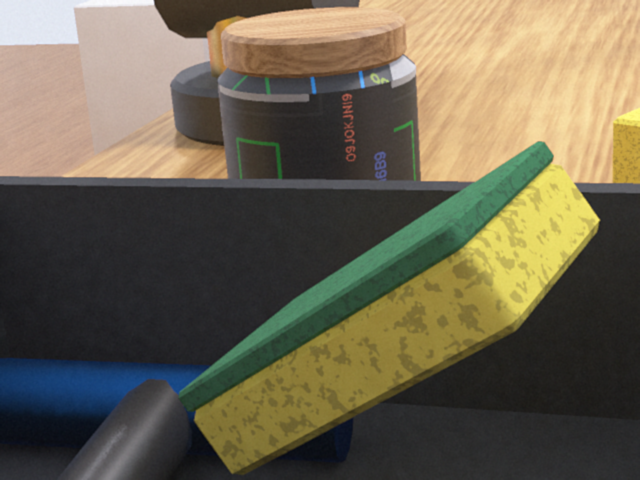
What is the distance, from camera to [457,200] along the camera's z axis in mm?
274

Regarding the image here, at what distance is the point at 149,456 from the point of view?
311 mm

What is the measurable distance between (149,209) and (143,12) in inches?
93.37

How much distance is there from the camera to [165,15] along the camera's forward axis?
0.712 metres

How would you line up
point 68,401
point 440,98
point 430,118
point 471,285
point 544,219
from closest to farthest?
point 471,285, point 544,219, point 68,401, point 430,118, point 440,98

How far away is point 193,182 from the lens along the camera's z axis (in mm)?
369

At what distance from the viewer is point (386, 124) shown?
0.442 metres

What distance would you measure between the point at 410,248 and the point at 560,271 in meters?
0.039

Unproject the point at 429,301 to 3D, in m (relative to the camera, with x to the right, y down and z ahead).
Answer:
(0.023, 0.013, 0.241)

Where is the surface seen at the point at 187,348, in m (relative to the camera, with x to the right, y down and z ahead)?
(-0.044, 0.036, 0.386)

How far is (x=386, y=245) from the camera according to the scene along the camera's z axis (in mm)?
291

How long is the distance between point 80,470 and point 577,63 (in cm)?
63.9

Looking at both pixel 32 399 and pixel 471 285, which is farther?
pixel 32 399

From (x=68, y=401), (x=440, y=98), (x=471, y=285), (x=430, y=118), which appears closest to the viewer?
(x=471, y=285)

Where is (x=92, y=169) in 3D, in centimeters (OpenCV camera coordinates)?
(-13.3, -4.1, 67.6)

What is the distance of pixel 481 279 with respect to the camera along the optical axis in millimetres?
234

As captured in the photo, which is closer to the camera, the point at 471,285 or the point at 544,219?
the point at 471,285

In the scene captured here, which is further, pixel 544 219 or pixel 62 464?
pixel 62 464

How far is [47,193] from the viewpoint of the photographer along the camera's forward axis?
1.247 ft

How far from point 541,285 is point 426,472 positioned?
10.3 centimetres

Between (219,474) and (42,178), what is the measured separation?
0.391 ft

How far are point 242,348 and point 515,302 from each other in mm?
79

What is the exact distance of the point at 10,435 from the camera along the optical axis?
13.92 inches
